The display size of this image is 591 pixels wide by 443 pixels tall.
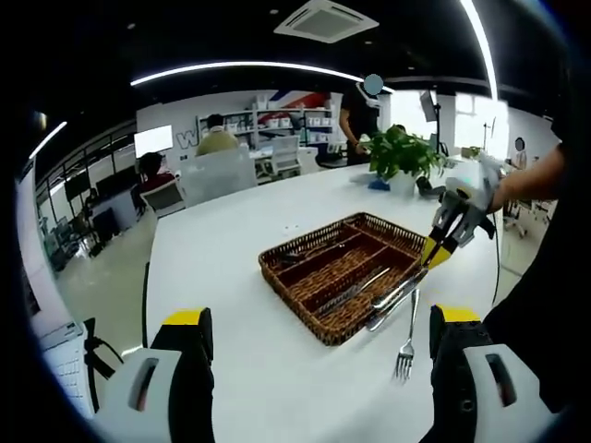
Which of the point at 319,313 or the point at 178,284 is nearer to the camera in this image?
the point at 319,313

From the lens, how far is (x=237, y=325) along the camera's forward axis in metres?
0.301

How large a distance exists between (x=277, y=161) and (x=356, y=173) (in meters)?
1.775

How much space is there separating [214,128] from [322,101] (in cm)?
461.9

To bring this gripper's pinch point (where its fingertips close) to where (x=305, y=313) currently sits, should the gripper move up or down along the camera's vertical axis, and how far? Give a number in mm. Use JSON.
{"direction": "down", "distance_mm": 82}

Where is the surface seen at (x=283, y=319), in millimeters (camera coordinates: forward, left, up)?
(316, 54, -163)

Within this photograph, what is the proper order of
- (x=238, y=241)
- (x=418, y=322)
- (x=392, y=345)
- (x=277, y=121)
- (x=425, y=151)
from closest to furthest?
(x=392, y=345), (x=418, y=322), (x=238, y=241), (x=425, y=151), (x=277, y=121)

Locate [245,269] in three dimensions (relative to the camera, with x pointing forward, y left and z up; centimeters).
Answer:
(44.6, 16.6, -10.0)

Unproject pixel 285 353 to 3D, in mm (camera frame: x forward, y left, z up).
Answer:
(256, 43, -194)

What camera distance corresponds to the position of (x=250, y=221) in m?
0.686

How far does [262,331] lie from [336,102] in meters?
6.463

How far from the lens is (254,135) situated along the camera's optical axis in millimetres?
4731

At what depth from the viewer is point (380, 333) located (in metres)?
0.277

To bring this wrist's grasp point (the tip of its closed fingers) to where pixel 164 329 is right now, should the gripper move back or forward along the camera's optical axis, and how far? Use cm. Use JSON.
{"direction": "back", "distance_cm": 5.8}

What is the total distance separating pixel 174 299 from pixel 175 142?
17.390ft

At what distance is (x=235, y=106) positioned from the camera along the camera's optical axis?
4.176 m

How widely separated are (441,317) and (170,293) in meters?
0.503

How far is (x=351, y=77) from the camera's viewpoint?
3.720 m

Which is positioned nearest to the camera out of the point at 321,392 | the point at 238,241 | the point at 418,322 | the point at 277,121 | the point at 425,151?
the point at 321,392

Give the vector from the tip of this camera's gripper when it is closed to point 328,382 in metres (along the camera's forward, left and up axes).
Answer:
(0.085, -0.023, -0.165)

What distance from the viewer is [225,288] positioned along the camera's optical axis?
384mm

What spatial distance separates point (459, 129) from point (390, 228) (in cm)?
519.7

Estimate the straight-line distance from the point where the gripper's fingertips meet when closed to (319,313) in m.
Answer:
0.221

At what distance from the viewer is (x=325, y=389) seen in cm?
20.0

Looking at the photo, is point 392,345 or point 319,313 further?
point 319,313

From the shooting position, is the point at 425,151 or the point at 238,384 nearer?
the point at 238,384

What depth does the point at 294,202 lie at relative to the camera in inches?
32.61
